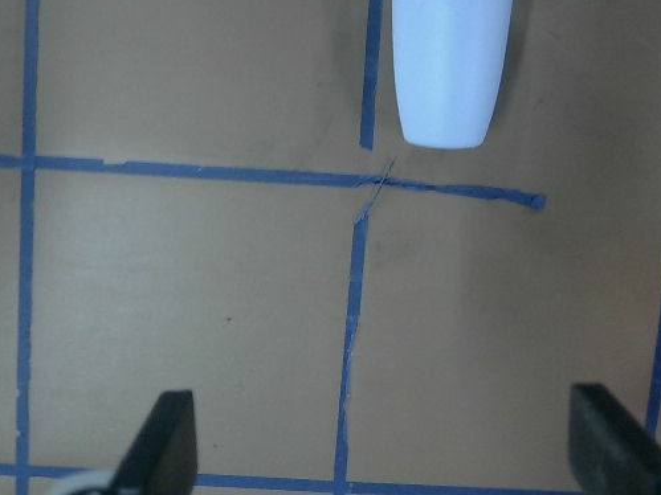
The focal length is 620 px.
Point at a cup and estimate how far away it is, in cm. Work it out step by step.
Location: (449, 15)
Edges: (394, 60), (502, 60)
Size in the image = 502 − 394 = 108 px
Actual size ≈ 6.9 cm
Depth = focal length × actual size / size in the image = 620 × 6.9 / 108 = 39.6 cm
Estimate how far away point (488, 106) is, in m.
0.397
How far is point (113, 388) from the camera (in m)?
0.463
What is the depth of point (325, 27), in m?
0.439
